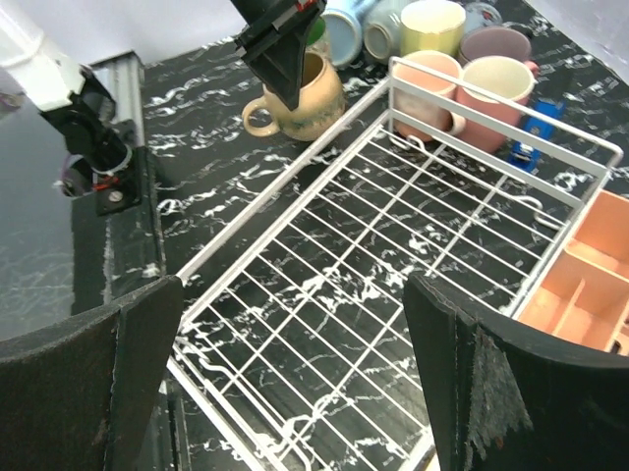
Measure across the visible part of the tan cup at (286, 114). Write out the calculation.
Physical size ~ 13.7 cm
Edge pixels: (257, 137), (337, 75)
Size in the image = sqrt((337 - 257)**2 + (137 - 75)**2) = 101 px
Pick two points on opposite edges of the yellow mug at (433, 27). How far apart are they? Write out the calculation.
Physical size ~ 7.9 cm
Edge pixels: (402, 27), (463, 27)
Size in the image = 463 - 402 = 61 px
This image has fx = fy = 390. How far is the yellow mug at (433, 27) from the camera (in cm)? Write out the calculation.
Distance from the camera = focal length * physical size / size in the image = 390 * 7.9 / 61 = 50.5 cm
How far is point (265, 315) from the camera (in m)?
0.458
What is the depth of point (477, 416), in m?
0.088
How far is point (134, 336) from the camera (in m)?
0.107
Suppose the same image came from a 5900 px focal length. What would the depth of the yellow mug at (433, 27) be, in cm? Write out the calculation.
Distance from the camera = focal length * physical size / size in the image = 5900 * 7.9 / 61 = 764.1 cm
